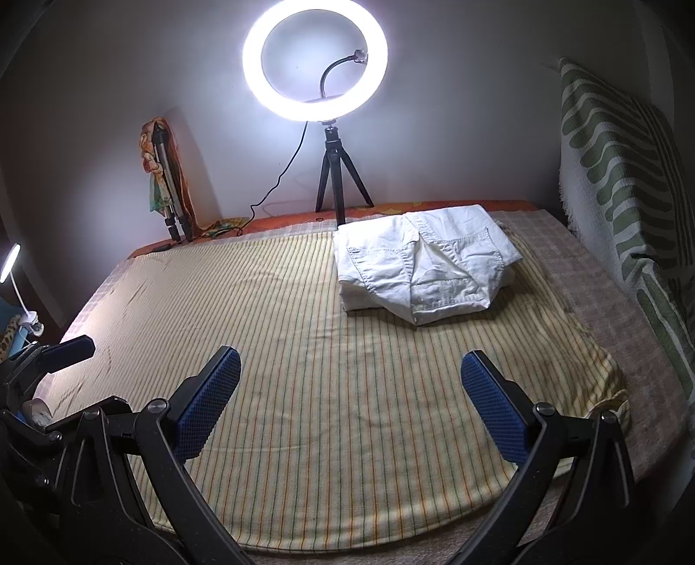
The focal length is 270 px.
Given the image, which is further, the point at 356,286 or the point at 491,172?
the point at 491,172

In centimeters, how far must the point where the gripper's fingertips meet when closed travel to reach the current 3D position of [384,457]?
11.7

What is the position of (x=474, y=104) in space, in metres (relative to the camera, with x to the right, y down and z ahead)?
(0.271, -0.369, 0.442)

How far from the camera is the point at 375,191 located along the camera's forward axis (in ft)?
1.90

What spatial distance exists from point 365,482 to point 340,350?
0.457 ft

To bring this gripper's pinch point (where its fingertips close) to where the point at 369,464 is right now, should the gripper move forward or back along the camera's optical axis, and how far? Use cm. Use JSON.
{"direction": "forward", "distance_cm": 4.1}

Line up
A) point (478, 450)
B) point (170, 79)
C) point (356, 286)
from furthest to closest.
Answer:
point (170, 79)
point (356, 286)
point (478, 450)

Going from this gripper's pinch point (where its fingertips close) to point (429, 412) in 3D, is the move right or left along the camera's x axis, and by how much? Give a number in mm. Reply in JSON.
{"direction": "right", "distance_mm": 68}

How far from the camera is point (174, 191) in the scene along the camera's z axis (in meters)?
0.52

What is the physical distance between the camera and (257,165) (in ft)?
1.77

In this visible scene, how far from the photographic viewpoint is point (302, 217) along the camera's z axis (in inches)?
23.23

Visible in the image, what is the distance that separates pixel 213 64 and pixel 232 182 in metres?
0.30

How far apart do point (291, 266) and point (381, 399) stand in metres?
0.26

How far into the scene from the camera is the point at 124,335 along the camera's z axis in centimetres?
31.6

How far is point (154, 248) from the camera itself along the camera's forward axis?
0.60 meters

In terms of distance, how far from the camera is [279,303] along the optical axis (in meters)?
0.35

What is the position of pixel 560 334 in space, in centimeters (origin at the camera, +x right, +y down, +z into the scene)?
(23.8, 6.5, 22.7)

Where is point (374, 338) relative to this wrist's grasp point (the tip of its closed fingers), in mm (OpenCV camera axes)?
(27, 29, 149)

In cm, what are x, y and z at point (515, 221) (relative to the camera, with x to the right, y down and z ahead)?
(33.0, -10.8, 44.8)

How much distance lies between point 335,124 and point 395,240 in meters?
0.30

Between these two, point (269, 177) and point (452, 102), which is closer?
point (452, 102)

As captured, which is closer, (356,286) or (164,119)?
(356,286)

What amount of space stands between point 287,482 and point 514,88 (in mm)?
757

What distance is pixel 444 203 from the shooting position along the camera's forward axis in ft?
1.87

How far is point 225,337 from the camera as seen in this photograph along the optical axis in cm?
30.5

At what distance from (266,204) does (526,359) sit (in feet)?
1.93

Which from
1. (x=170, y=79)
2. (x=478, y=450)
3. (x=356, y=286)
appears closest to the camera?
(x=478, y=450)
